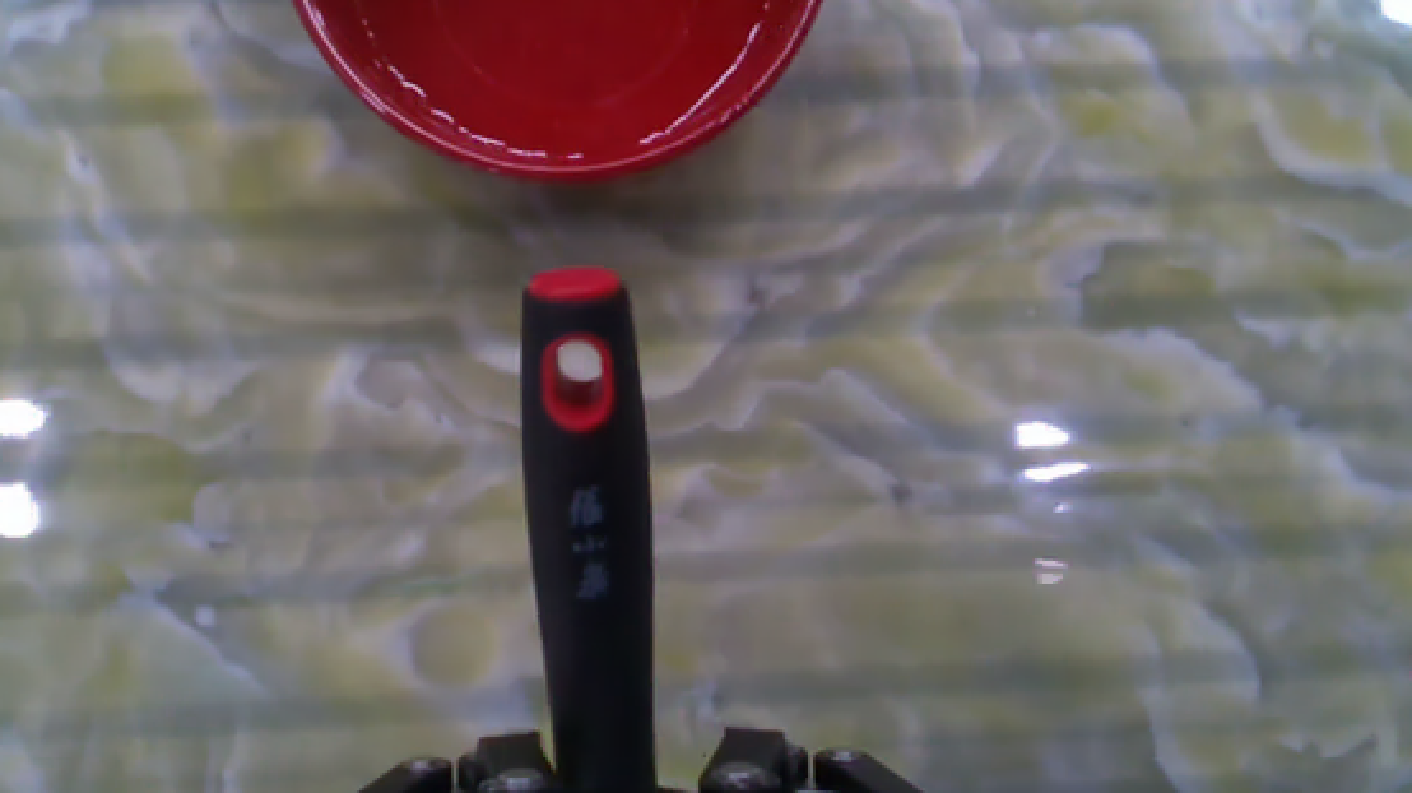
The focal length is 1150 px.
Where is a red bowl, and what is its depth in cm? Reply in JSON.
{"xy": [551, 80], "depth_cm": 37.8}
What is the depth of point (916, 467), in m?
0.38
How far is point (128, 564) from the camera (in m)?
0.37
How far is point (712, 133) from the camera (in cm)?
33.1
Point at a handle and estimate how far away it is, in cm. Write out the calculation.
Location: (584, 452)
Edge pixels: (532, 534), (651, 528)
Size in the image = sqrt((651 - 532)**2 + (534 - 528)**2) = 119 px
Physical size ~ 2.4 cm
Distance from the camera = focal length * physical size / size in the image = 1150 * 2.4 / 119 = 23.2 cm
